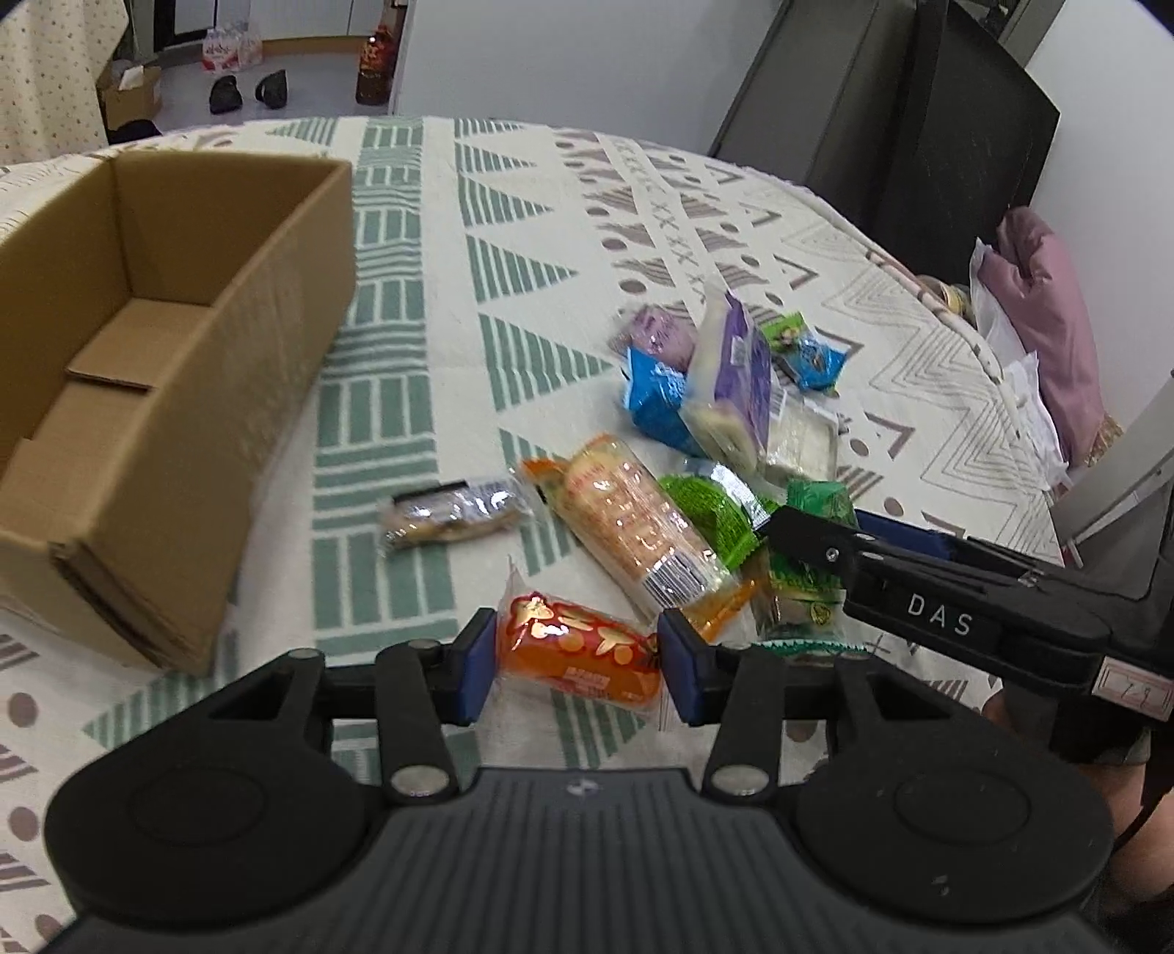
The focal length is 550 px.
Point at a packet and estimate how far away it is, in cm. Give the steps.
Pixel: (605, 494)
Edge pixels: (570, 458), (721, 626)
Span in pixels = √((721 - 570)² + (626 - 458)²) = 226 px
True span ≈ 9.3 cm
Depth = focal length · true span / span in pixels = 550 · 9.3 / 226 = 22.6 cm
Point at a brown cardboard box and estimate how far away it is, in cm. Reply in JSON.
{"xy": [177, 296], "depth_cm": 23.2}
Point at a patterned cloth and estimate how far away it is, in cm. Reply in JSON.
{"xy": [503, 243], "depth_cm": 34.1}
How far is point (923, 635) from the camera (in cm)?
13.5
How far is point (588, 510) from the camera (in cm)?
21.9
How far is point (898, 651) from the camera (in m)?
0.238
